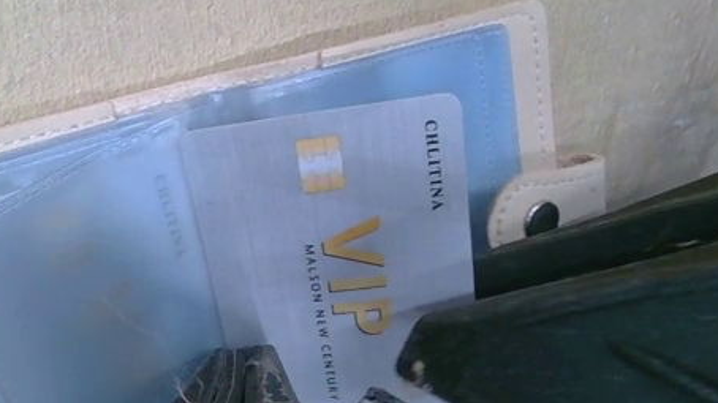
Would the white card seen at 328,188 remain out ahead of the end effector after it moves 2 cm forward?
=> yes
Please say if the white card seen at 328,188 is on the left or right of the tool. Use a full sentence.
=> To bring the tool in line with the white card seen at 328,188, nudge it right.
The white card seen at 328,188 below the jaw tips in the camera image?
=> No.
